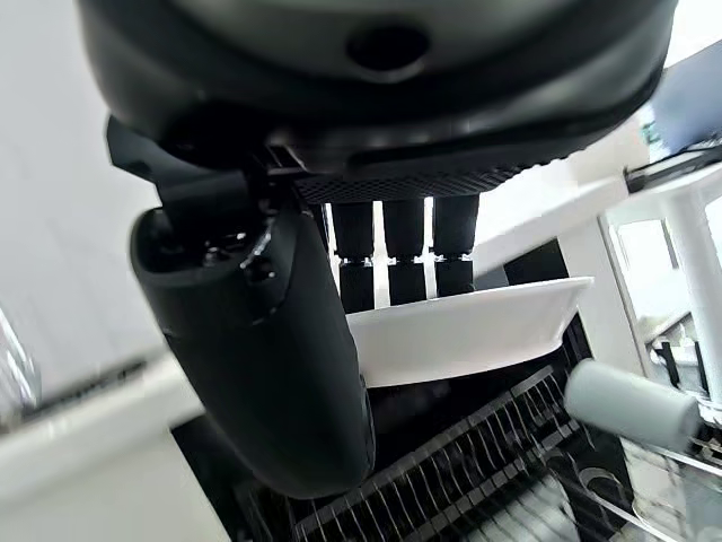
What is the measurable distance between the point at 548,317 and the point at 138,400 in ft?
1.111

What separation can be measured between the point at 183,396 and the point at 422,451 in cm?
29.7

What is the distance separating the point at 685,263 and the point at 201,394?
742 millimetres

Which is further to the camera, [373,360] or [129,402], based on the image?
[129,402]

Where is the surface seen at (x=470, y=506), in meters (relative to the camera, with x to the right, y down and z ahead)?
(0.148, 0.297, 0.452)

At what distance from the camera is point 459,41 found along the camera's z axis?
0.040 m

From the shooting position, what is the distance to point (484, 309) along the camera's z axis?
4.55 inches

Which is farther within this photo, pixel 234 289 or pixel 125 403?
pixel 125 403

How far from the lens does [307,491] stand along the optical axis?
0.265 ft

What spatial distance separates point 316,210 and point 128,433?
1.069ft

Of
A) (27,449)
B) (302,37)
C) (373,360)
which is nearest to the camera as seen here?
(302,37)

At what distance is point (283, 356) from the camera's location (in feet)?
0.199

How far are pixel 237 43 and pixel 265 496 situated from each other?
432 millimetres

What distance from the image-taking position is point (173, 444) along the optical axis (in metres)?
0.339

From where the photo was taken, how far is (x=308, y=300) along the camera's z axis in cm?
6.1

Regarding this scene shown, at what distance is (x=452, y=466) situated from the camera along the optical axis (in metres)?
0.451

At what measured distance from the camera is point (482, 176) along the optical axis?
0.258ft

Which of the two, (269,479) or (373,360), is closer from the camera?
(269,479)

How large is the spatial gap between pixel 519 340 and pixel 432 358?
0.127ft

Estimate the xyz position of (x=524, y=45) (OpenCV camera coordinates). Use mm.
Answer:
(20, -28, 41)

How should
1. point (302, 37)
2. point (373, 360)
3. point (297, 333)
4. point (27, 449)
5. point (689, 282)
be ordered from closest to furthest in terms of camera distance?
point (302, 37) < point (297, 333) < point (373, 360) < point (27, 449) < point (689, 282)

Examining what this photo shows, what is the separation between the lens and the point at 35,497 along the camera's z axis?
28.2 centimetres

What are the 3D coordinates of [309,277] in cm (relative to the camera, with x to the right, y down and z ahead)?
(-0.9, -0.1, 6.2)
